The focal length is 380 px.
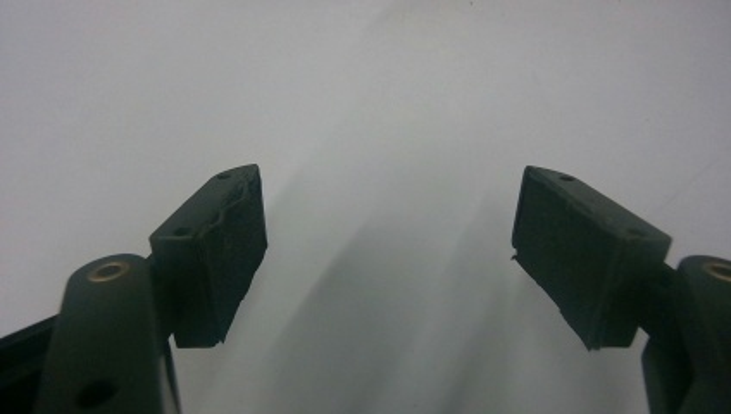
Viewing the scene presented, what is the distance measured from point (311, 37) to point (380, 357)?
0.15 metres

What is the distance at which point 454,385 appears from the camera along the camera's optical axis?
10.0cm

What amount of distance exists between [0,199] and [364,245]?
0.16 m

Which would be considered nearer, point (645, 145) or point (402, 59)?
point (645, 145)

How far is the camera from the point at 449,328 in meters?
0.11

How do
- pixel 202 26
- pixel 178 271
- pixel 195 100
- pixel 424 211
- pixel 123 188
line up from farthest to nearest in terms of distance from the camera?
pixel 202 26, pixel 195 100, pixel 123 188, pixel 424 211, pixel 178 271

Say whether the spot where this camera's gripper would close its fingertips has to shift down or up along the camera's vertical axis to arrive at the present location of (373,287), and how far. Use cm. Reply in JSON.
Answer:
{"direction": "down", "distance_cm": 2.9}

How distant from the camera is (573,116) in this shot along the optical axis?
5.46 inches

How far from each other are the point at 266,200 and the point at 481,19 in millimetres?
129

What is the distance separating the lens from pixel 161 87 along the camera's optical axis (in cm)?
17.9

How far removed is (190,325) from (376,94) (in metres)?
0.12

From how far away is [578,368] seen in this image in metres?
0.10

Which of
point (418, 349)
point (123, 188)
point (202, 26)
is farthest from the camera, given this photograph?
point (202, 26)

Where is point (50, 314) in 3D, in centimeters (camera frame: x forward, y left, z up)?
(12.5, 10.6, -3.6)

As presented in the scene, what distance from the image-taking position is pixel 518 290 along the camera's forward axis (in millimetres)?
110

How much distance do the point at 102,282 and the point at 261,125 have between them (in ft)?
0.34

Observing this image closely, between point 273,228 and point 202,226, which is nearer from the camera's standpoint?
point 202,226

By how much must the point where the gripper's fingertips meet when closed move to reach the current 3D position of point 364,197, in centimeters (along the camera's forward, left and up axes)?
(2.6, 0.5, -0.1)

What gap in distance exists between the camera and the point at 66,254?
0.452 ft

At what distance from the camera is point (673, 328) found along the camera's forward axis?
0.06 meters

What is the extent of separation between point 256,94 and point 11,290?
0.385ft

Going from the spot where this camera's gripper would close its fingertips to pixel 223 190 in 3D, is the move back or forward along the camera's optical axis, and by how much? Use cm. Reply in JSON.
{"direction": "back", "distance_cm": 2.0}

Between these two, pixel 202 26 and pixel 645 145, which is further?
pixel 202 26

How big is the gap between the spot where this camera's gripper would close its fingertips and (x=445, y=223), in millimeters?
29

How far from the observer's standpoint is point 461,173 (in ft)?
0.43

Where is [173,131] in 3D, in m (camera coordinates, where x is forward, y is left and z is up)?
(0.163, 0.084, 0.033)

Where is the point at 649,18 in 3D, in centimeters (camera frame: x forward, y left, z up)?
(15.9, -12.1, 8.1)
